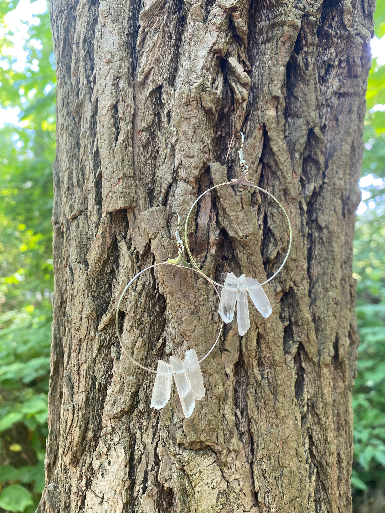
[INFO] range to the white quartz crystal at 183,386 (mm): 177
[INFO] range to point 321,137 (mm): 211
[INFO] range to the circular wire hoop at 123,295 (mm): 192
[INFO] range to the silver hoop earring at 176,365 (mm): 180
